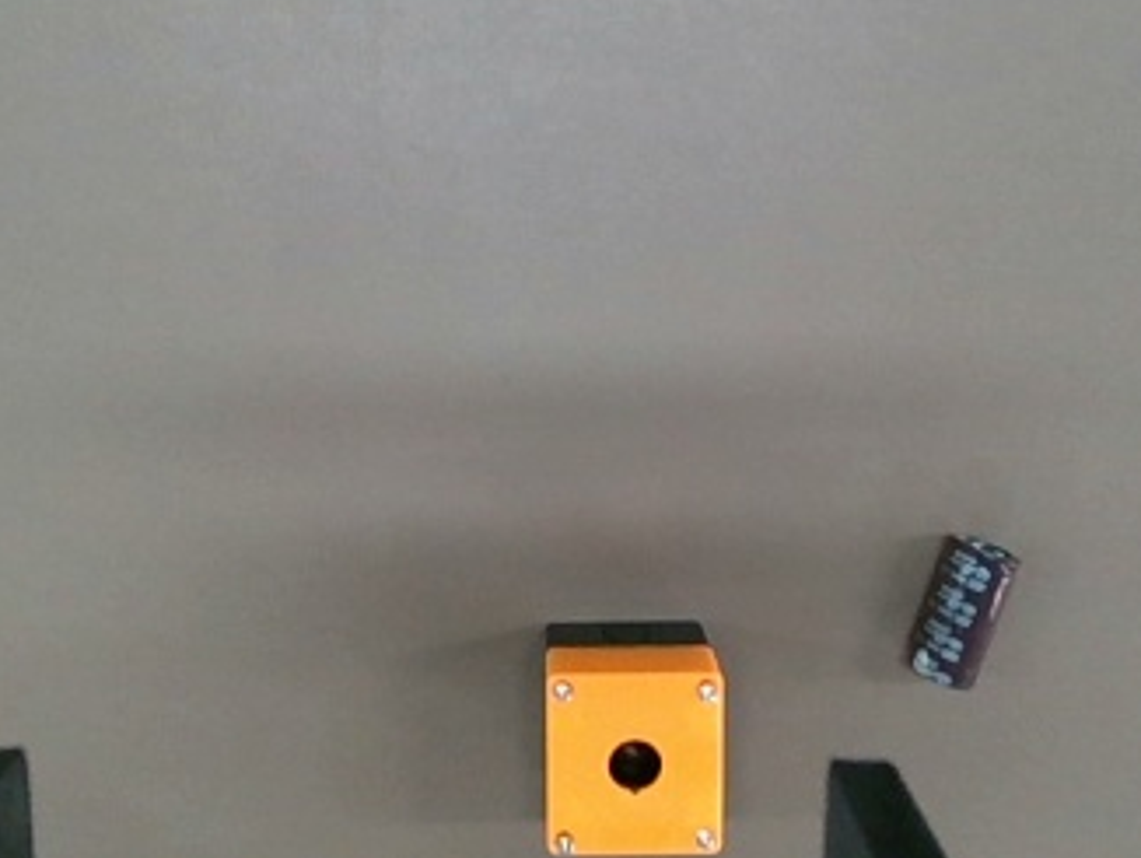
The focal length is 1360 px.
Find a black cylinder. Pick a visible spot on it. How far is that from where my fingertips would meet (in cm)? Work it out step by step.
Where the fingertips would meet: at (441, 793), depth ≈ 16.4 cm
Black cylinder: at (967, 607), depth ≈ 58.4 cm
Ahead = object depth - fingertip depth = 58.4 - 16.4 = 42.0 cm
Right of the fingertips ≈ 20.0 cm
Down from the fingertips ≈ 7.3 cm
Total distance = √(ahead² + right² + down²) = √(42.0² + 20.0² + 7.3²) = 47.1 cm
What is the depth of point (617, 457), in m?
0.601
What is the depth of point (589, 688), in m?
0.552
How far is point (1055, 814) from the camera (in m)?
0.620
